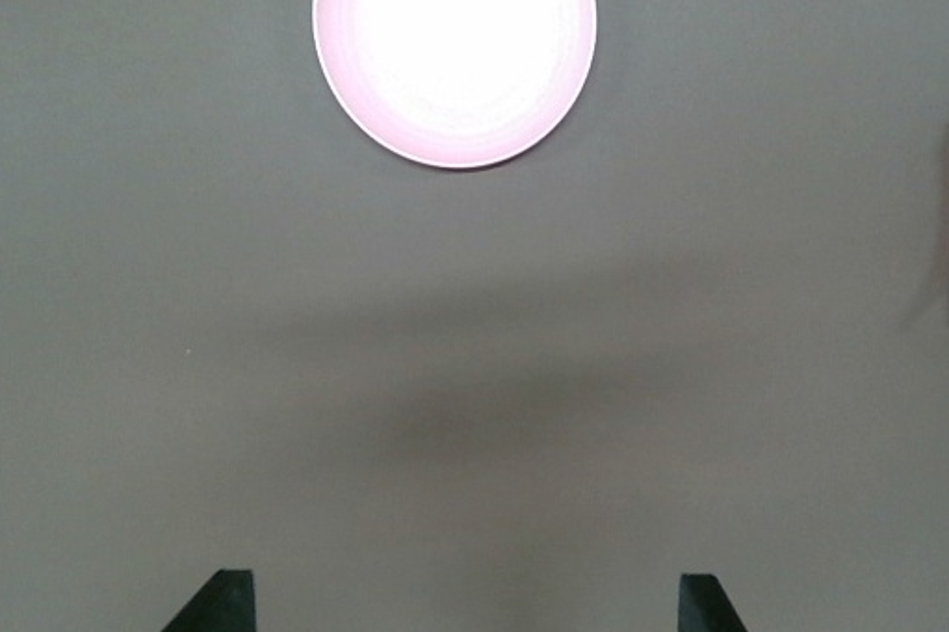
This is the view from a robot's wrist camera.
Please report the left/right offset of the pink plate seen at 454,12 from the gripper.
Roughly 1.3 inches left.
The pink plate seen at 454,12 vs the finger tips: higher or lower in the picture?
The pink plate seen at 454,12 is higher in the picture.
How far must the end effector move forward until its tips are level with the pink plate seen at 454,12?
14.6 inches ahead.
